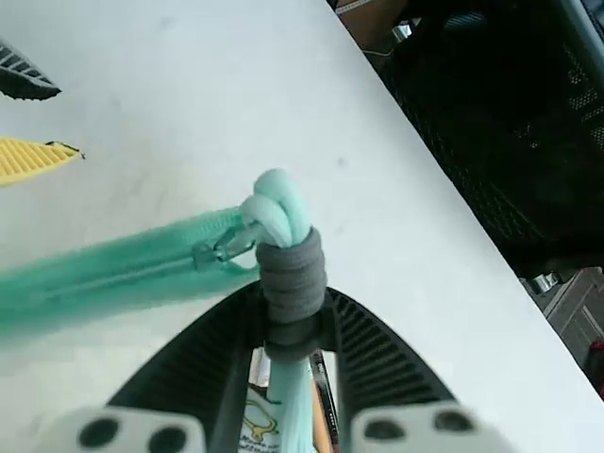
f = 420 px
Q1. How far away does point (27,265) sit from the point where this was shot (inches)?
A1. about 12.4 in

Q2. which one is more distant point (373,73) or point (318,228)
A2. point (373,73)

Q3. What is the Euclidean distance between point (27,265) and point (185,26) (inches)?
A3. about 11.3 in

Q4. Is point (128,315) less than 7 in away from where the picture was taken? Yes or no?
A4. no

Q5. Checking: how far is point (128,315) from point (373,73) (inches)?
A5. about 16.2 in

Q6. Is point (185,26) more remote from the camera than point (491,107)? Yes or no?
A6. no

Q7. Could you estimate how far point (312,131) is from the camera (inches)?
A7. about 18.9 in

Q8. how far is point (491,107) from point (312,131) in real life
Measure in inches.
A8. about 12.0 in

